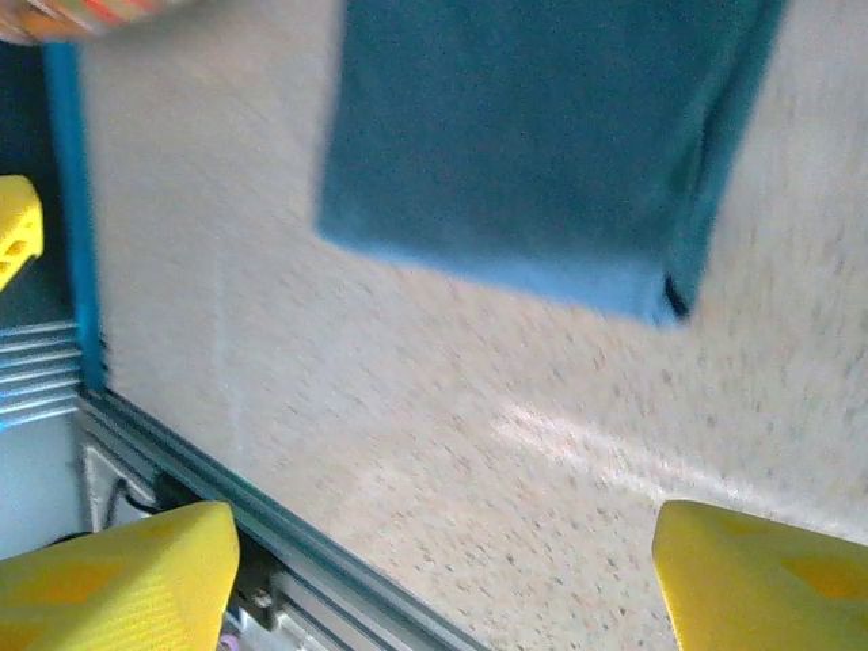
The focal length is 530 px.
Does the blue cloth at pixel 529,145 lie left or right of the jaws?
right
Still short of the blue cloth at pixel 529,145 after the jaws advance 10 cm straight ahead? Write 1 for yes and 0 for no.
1
If I want the jaws centered on the blue cloth at pixel 529,145 vertically in the wrist view, how far up or down do I go? Measure in centimeters. Just the number. Count down as positive.
-4.5
